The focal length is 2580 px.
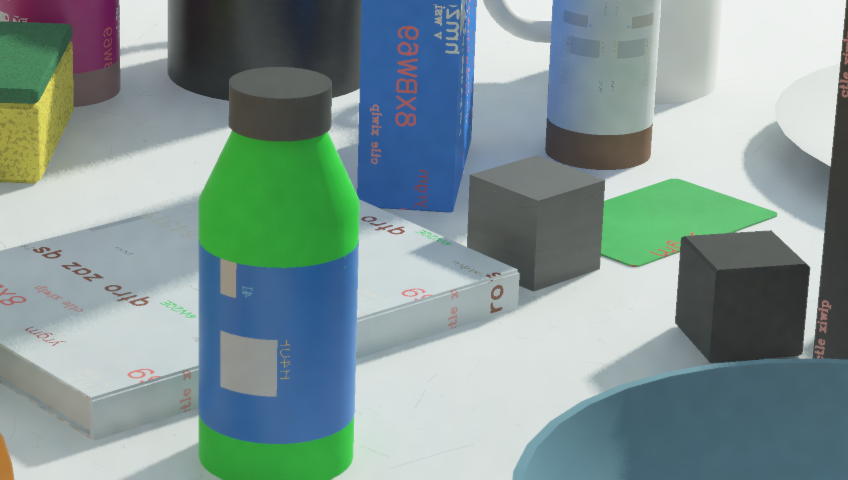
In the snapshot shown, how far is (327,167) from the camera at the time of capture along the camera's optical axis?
749 mm

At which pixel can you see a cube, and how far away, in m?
(742, 296), 0.861 m

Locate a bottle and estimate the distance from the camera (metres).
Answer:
[277, 287], 0.748 metres

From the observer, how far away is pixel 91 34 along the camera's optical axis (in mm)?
1093

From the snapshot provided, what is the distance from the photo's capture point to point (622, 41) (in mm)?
1028

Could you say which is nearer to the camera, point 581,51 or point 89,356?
point 89,356

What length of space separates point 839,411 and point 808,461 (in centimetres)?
1.8

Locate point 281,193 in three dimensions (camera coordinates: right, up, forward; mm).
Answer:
(-41, 13, 742)

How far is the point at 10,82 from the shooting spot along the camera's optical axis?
1003mm

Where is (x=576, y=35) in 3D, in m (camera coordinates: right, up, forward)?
(0.061, 0.082, 1.030)

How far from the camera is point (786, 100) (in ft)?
3.578

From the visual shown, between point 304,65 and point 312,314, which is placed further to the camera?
point 304,65

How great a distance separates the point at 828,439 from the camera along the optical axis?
752mm

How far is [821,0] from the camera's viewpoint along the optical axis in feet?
4.249

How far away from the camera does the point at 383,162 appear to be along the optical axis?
3.247ft

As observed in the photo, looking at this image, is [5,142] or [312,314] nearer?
[312,314]

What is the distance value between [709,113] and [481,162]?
0.124 meters

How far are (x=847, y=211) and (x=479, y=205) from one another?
0.189 metres

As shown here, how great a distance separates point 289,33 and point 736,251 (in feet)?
0.973
